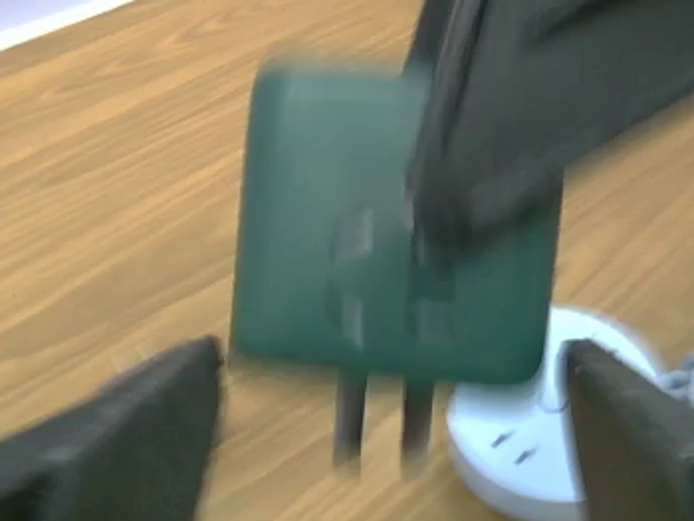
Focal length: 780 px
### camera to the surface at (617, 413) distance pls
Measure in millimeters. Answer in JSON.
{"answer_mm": 109}

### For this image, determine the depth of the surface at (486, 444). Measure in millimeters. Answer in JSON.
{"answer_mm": 337}

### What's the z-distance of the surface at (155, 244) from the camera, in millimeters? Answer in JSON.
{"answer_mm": 452}

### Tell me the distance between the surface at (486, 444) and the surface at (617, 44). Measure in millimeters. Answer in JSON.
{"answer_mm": 252}

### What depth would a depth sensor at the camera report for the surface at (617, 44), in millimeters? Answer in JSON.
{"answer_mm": 113}

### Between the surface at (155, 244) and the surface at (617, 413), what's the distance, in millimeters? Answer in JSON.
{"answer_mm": 374}

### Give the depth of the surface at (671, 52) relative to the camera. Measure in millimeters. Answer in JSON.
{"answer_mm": 112}

